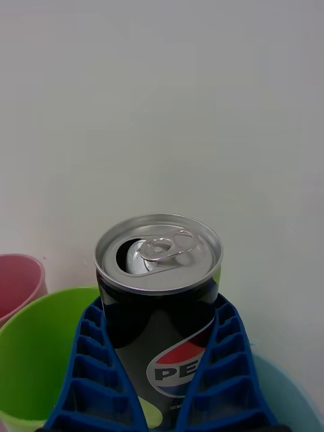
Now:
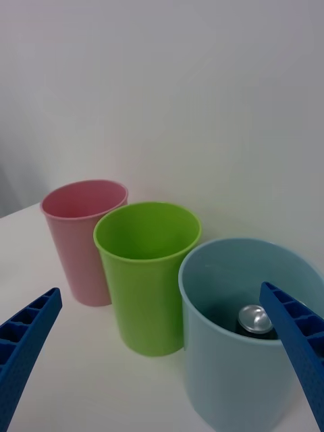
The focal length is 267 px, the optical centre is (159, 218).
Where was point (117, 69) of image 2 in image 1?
[15, 110]
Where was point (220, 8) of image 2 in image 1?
[134, 42]
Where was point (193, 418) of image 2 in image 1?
out of view
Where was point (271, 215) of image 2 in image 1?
[224, 285]
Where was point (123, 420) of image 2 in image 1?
out of view
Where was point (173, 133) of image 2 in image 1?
[94, 189]
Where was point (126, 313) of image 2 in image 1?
out of view
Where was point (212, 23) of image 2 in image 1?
[127, 59]
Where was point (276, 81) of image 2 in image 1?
[213, 130]
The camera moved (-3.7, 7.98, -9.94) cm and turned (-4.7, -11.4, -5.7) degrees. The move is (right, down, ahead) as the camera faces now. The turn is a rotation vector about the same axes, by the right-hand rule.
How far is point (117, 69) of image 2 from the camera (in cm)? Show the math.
Same point in image 1: (15, 110)
Lens distortion: small
Without the rotation = (15, 110) rotated by (4.7, 11.4, 5.7) degrees = (85, 82)
Shift in x = 85 − 117 = -32 px
Pixels from centre = 85 − 159 = -74 px
Depth = (focal length × move right − pixels from centre × move ahead) / shift = (267 × (-3.7) − (-74) × (-9.94)) / (-32) = (-987.9 − 735.56) / (-32) = -1723.46 / (-32) = 53.9 cm
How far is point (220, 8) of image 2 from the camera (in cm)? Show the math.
Same point in image 1: (134, 42)
Lens distortion: too large to triangulate
Depth ≈ 37.8 cm
